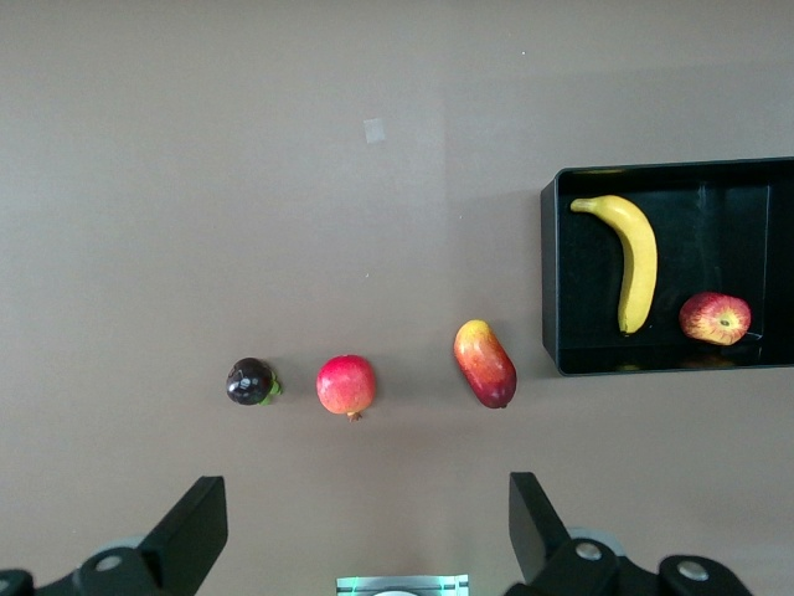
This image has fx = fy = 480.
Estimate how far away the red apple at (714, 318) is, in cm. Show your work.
Actual span ≈ 6.3 cm
Endpoints: (708, 342), (721, 293)
Apparent span = √((721 − 708)² + (342 − 293)²) = 51 px
Depth = focal length × actual span ÷ apparent span = 480 × 6.3 ÷ 51 = 59.3 cm
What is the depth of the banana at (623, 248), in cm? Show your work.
Actual span ≈ 15.8 cm
Endpoints: (602, 196), (648, 310)
Apparent span = √((648 − 602)² + (310 − 196)²) = 123 px
Depth = focal length × actual span ÷ apparent span = 480 × 15.8 ÷ 123 = 61.7 cm
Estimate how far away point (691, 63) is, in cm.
60.9
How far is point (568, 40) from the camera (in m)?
0.610
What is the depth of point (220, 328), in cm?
66.5
